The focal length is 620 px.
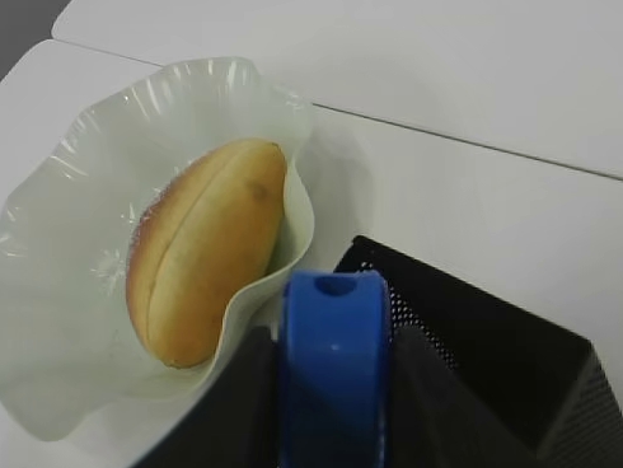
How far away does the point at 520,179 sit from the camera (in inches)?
11.41

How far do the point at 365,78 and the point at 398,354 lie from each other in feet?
0.977

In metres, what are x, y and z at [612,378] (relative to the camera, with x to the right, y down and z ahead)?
(0.111, 0.053, 0.230)

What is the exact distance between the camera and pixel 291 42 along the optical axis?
0.433 meters

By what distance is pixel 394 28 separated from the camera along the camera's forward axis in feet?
1.269

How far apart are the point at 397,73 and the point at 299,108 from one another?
73 millimetres

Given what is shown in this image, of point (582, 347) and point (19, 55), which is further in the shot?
point (19, 55)

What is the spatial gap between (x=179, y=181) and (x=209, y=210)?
0.029 m

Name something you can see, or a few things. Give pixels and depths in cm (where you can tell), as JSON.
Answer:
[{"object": "blue pencil sharpener", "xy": [333, 392], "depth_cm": 10.5}, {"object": "plate", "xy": [47, 187], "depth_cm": 40.0}, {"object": "black mesh pen holder", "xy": [505, 359]}]

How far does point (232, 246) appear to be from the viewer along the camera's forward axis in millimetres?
296

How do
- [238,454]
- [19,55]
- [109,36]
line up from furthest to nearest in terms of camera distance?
[19,55] > [109,36] > [238,454]

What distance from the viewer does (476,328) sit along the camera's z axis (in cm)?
15.1

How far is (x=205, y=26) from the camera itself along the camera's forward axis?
0.500m

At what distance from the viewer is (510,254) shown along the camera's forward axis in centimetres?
27.4

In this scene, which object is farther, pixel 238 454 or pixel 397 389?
pixel 397 389

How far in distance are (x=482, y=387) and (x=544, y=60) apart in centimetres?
22.8

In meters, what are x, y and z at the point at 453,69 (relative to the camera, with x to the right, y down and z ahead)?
(0.080, -0.093, 0.346)

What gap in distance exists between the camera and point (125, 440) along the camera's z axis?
12.97 inches
